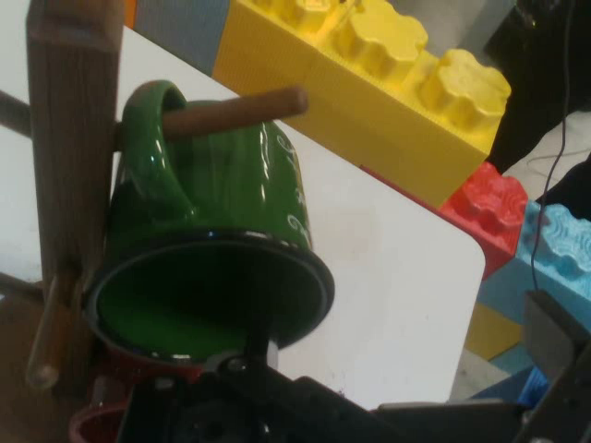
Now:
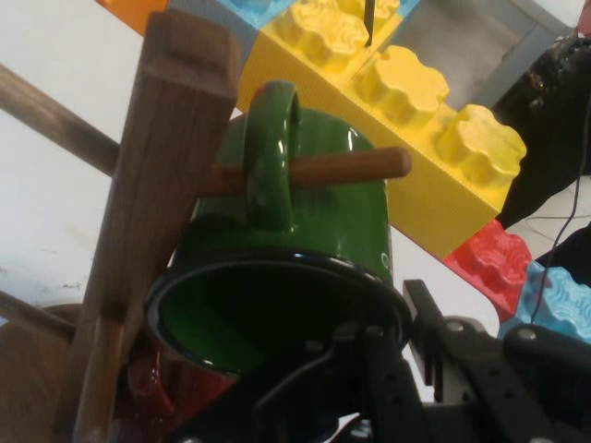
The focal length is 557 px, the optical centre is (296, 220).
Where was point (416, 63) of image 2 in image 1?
[393, 13]
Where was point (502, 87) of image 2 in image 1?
[489, 29]
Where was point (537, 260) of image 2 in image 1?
[537, 200]
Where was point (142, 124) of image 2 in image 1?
[40, 85]
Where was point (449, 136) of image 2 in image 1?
[432, 83]
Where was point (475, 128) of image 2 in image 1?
[456, 73]
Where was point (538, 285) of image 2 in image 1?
[536, 224]
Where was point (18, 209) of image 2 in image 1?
[2, 195]
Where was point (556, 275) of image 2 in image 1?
[554, 212]
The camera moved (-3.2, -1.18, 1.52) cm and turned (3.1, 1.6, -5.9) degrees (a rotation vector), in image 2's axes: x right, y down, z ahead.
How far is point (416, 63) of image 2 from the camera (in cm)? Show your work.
Same point in image 1: (393, 13)
Lens distortion: small
Without the rotation = (393, 13) rotated by (-3.1, -1.6, 5.9) degrees = (394, 57)
Parallax in x = 394 − 416 = -22 px
Pixels from centre = 394 − 296 = 98 px
Depth = (focal length × move right − pixels from centre × move ahead) ÷ parallax = (557 × (-3.2) − 98 × 1.52) ÷ (-22) = (-1782.4 − 148.96) ÷ (-22) = -1931.36 ÷ (-22) = 87.8 cm
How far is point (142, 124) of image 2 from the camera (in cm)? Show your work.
Same point in image 1: (40, 85)
Lens distortion: small
Without the rotation = (40, 85) rotated by (-3.1, -1.6, 5.9) degrees = (38, 89)
Parallax in x = 38 − 142 = -104 px
Pixels from centre = 38 − 296 = -258 px
Depth = (focal length × move right − pixels from centre × move ahead) ÷ parallax = (557 × (-3.2) − (-258) × 1.52) ÷ (-104) = (-1782.4 − (-392.16)) ÷ (-104) = -1390.24 ÷ (-104) = 13.4 cm
